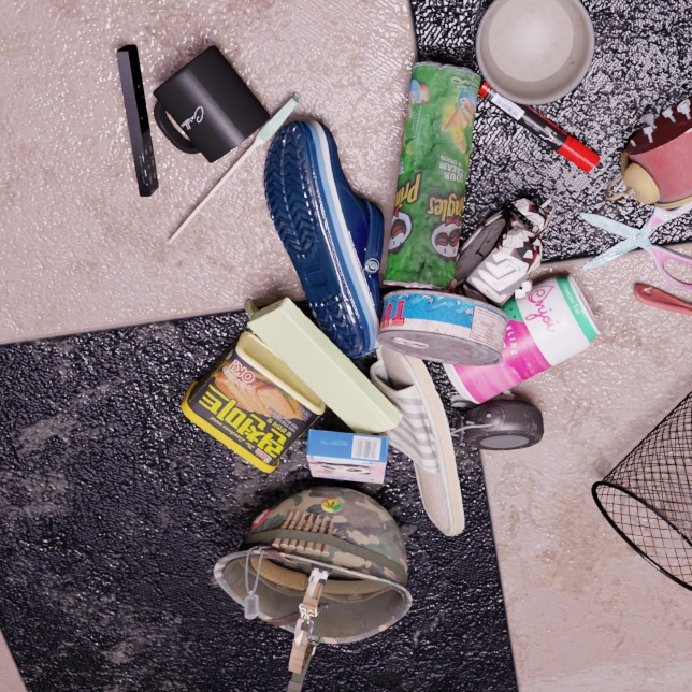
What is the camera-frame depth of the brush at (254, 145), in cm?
103.5
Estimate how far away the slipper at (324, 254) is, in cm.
103.8
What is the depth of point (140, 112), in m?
1.002
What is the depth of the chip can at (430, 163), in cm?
98.0
